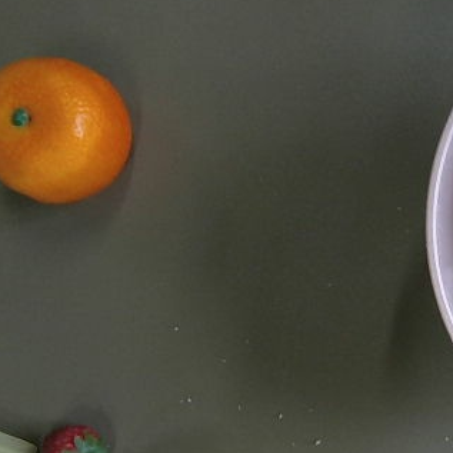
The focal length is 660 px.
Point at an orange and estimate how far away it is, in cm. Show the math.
Position in the image: (52, 122)
Edge pixels: (52, 57), (52, 202)
Apparent span = 202 − 57 = 145 px
Real span ≈ 7.0 cm
Depth = focal length × real span ÷ apparent span = 660 × 7.0 ÷ 145 = 31.9 cm
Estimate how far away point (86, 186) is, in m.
0.34
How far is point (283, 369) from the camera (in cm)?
35.4
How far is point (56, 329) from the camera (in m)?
0.37
